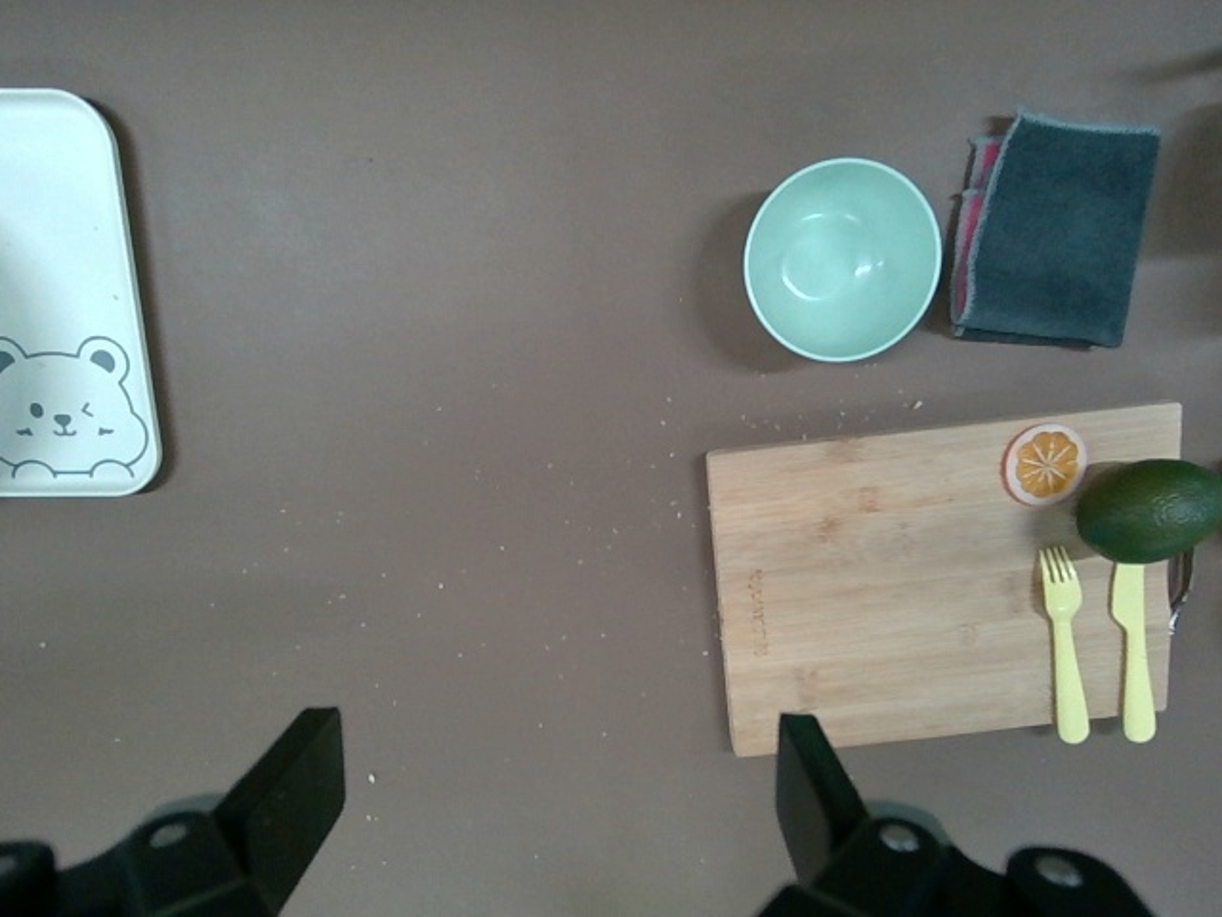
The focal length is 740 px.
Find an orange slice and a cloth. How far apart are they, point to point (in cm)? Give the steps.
Orange slice: at (1045, 463), depth: about 50.6 cm
Cloth: at (1056, 230), depth: about 47.4 cm
Offset in the image plane: about 15.1 cm
Depth offset = 50.6 - 47.4 = 3.2 cm
Distance = sqrt(offset in the image plane^2 + depth offset^2) = sqrt(15.1^2 + 3.2^2) = 15.4 cm
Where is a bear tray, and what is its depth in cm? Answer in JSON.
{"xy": [67, 308], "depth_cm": 50.0}
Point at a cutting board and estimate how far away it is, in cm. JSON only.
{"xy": [879, 574], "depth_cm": 52.7}
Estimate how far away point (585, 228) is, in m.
0.492
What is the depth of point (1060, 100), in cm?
47.4
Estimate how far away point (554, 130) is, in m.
0.479
